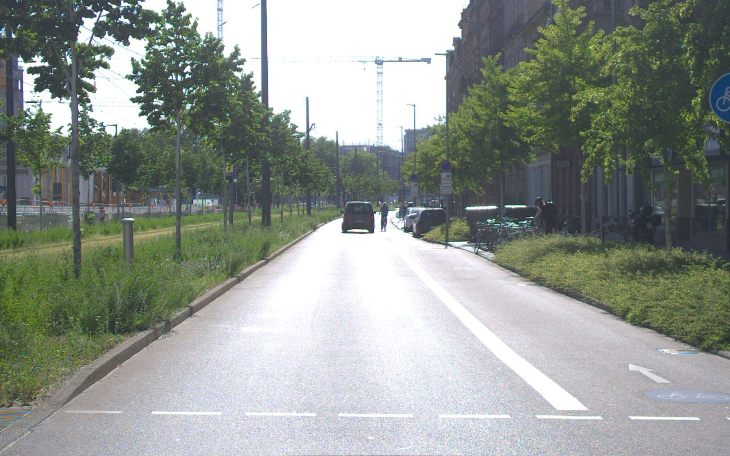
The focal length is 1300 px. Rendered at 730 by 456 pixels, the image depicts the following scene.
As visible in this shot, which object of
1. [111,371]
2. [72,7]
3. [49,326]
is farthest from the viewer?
[72,7]

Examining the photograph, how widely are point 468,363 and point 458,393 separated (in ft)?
6.61

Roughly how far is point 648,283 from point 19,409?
42.7ft

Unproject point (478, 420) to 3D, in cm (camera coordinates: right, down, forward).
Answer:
(84, 143, 947)

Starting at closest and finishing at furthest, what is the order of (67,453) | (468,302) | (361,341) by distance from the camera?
(67,453) < (361,341) < (468,302)

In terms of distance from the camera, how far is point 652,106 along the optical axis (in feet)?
86.2

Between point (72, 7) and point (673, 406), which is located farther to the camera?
point (72, 7)

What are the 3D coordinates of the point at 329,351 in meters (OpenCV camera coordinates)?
(-0.36, 1.36, 13.92)

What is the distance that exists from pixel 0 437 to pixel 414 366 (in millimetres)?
5186

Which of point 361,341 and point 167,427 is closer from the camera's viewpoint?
point 167,427

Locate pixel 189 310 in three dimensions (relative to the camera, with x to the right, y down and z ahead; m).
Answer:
(-2.11, 1.05, 15.86)

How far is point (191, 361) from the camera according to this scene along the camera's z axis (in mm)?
12811

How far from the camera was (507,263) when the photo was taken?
35456 mm

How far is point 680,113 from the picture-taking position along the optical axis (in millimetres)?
25933

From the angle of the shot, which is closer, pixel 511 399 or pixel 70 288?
pixel 511 399

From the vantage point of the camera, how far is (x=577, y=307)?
69.2 ft

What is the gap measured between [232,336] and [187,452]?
23.8ft

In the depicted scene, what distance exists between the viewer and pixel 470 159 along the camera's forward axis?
65566 mm

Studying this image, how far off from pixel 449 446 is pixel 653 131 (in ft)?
62.2

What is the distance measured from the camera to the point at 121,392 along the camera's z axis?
10.6m

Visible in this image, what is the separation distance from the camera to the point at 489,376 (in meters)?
12.0

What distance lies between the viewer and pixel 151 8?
648 inches

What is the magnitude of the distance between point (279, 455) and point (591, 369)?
5.44 m
